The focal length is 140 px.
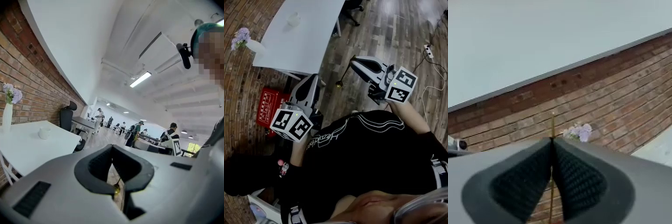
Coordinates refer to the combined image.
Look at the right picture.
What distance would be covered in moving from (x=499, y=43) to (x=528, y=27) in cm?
24.2

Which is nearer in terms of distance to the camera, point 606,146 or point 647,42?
point 606,146

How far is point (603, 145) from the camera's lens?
0.94 meters

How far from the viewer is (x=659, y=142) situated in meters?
0.85

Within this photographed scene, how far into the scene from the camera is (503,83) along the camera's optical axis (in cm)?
82.1

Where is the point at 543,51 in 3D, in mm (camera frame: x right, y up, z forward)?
(-109, 383, 849)

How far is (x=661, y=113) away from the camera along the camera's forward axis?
971 mm

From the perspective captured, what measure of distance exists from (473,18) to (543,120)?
39.66 inches

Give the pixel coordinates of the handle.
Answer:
(553, 132)

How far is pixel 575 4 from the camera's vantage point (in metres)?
0.90

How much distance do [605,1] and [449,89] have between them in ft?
4.60

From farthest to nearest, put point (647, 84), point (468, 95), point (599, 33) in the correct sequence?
point (647, 84) > point (599, 33) > point (468, 95)

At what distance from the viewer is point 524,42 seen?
0.85 m

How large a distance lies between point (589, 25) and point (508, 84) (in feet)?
2.33

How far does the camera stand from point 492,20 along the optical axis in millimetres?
868

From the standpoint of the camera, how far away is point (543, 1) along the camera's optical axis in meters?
0.90

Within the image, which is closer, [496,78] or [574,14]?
[496,78]

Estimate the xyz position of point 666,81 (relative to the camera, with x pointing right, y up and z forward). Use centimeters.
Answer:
(88.2, 20.2, 100.3)
